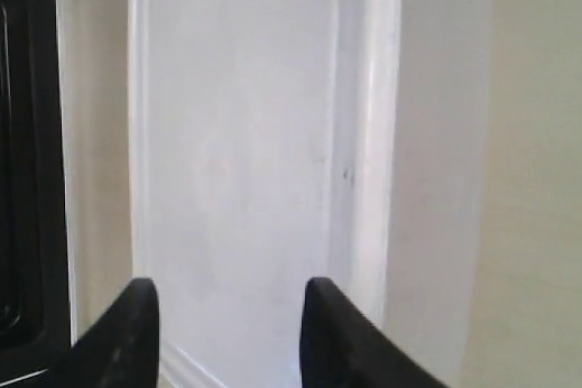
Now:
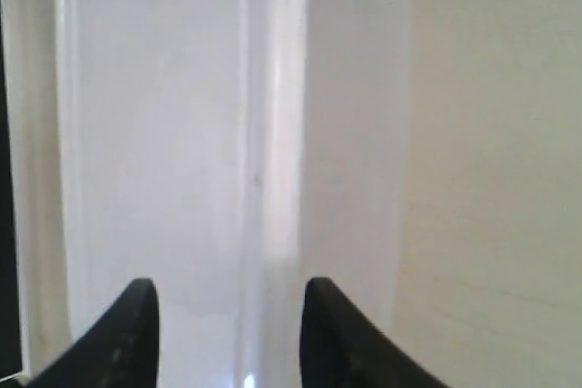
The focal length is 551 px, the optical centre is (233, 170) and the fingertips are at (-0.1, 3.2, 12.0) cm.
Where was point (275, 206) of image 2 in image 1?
[365, 203]
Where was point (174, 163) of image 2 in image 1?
[251, 159]
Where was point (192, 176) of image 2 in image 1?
[271, 173]
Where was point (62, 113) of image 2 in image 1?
[131, 111]
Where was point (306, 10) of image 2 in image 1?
[402, 11]
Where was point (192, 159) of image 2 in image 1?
[272, 156]
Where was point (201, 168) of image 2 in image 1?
[282, 165]
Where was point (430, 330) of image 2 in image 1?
[506, 328]
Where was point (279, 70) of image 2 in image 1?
[374, 68]
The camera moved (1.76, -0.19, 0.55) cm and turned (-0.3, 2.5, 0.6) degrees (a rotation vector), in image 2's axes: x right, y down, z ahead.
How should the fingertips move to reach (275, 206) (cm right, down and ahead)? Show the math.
Same point in image 1: (365, 203)
Lens distortion: small
Without the rotation = (365, 203) rotated by (0.3, -2.5, -0.6) degrees = (340, 199)
Parallax in x = 340 − 275 = 65 px
Pixels from centre = 340 − 233 = 107 px
Depth = (focal length × move right − pixels from centre × move ahead) ÷ parallax = (551 × 1.76 − 107 × 0.55) ÷ 65 = (969.76 − 58.85) ÷ 65 = 910.91 ÷ 65 = 14.0 cm
Right of the camera = (x − centre x) × depth ÷ focal length = (275 − 233) × 14.0 ÷ 551 = 1.1 cm
Down from the camera = (y − centre y) × depth ÷ focal length = (206 − 170) × 14.0 ÷ 551 = 0.9 cm
Offset = (right, down, depth) − fingertips = (1.1, 0.9, 14.0) − (-0.1, 3.2, 12.0) = (1.2, -2.3, 2.0) cm
Is that point where the fingertips would close? no
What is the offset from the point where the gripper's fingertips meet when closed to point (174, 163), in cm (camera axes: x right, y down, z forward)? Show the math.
Same point in image 1: (251, 159)
Lens distortion: small
Without the rotation = (251, 159) rotated by (0.3, -2.5, -0.6) degrees = (227, 156)
Parallax in x = 227 − 174 = 53 px
Pixels from centre = 227 − 233 = -6 px
Depth = (focal length × move right − pixels from centre × move ahead) ÷ parallax = (551 × 1.76 − (-6) × 0.55) ÷ 53 = (969.76 − (-3.3)) ÷ 53 = 973.06 ÷ 53 = 18.4 cm
Right of the camera = (x − centre x) × depth ÷ focal length = (174 − 233) × 18.4 ÷ 551 = -2.0 cm
Down from the camera = (y − centre y) × depth ÷ focal length = (163 − 170) × 18.4 ÷ 551 = -0.2 cm
Offset = (right, down, depth) − fingertips = (-2.0, -0.2, 18.4) − (-0.1, 3.2, 12.0) = (-1.9, -3.4, 6.4) cm
Is that point where the fingertips would close? no
